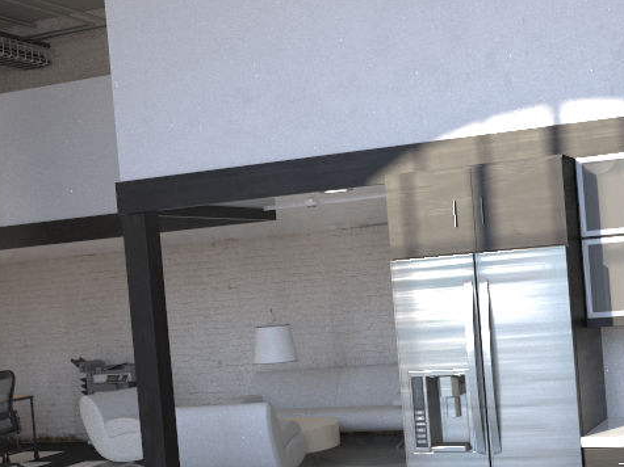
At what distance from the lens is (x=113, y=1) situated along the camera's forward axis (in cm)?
707

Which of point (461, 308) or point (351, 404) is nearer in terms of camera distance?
point (461, 308)

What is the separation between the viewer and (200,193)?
6794 millimetres

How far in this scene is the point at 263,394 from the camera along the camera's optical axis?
1279cm

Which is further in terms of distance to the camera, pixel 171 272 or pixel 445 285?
pixel 171 272

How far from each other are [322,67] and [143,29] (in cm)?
118

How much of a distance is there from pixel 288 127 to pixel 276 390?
6.57 metres

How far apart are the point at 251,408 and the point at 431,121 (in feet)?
12.4

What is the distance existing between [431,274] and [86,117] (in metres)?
4.84

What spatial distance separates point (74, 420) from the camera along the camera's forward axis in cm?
1432

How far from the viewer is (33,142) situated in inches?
385

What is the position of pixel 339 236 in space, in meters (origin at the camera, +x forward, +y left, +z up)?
(12.86, -0.31, -0.04)

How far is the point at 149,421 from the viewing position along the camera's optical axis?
22.8 feet

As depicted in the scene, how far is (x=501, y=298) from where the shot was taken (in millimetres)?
5370

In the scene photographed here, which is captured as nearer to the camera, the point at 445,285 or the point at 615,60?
the point at 445,285

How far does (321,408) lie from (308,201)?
4174mm

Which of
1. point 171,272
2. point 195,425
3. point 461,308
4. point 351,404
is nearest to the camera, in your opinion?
point 461,308

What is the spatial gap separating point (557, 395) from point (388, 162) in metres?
1.70

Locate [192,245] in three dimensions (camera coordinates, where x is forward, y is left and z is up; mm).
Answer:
(13632, 1389, -151)

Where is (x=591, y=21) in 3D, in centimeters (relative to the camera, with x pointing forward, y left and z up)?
(589, -140, 106)

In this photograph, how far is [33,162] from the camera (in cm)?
978

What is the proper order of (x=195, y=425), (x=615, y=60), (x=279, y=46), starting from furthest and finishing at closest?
(x=195, y=425) > (x=279, y=46) > (x=615, y=60)

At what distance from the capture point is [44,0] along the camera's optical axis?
12.3 m
